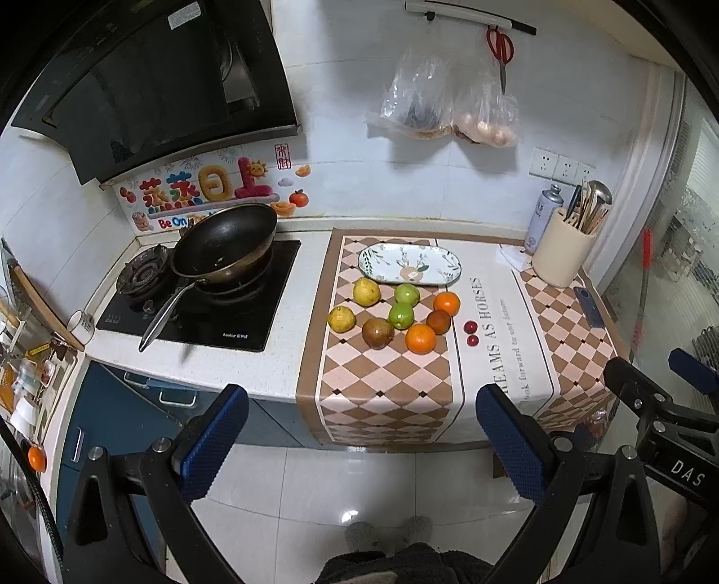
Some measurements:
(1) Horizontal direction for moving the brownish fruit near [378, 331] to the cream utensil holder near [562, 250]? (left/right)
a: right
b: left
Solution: a
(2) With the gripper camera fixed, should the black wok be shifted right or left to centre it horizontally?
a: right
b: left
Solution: a
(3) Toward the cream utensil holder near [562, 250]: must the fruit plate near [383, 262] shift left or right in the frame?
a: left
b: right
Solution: b
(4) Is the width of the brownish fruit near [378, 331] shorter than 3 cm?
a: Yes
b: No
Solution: b
